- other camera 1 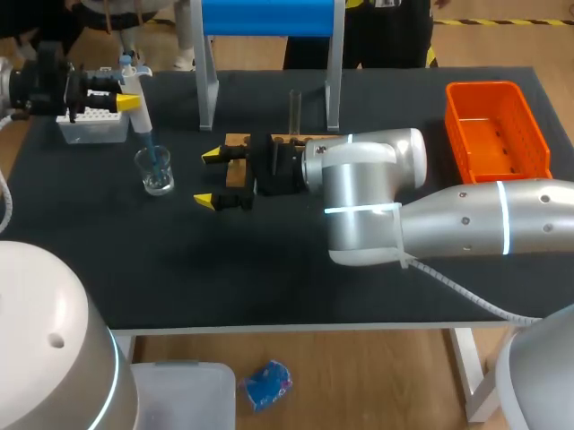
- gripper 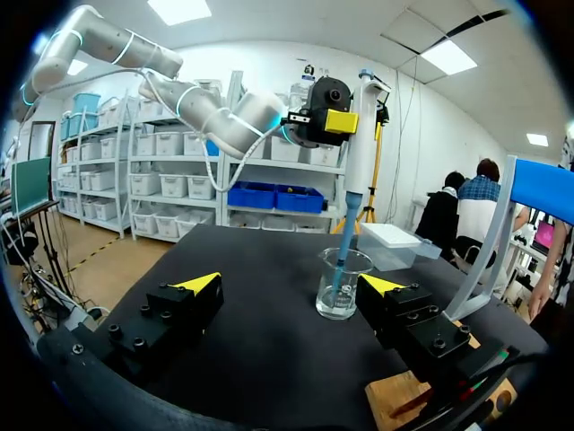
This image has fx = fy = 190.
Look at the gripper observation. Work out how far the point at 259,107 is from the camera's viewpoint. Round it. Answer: 0.36 m
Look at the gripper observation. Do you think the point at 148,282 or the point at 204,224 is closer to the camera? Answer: The point at 148,282
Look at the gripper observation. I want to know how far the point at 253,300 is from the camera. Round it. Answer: 0.24 m
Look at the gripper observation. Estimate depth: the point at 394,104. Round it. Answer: 2.00 m
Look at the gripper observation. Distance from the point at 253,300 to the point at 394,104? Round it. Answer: 2.77 m
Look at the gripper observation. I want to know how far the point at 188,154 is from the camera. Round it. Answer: 1.59 m
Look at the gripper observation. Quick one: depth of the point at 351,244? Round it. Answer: 0.47 m
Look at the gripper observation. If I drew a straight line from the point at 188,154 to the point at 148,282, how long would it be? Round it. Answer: 1.70 m
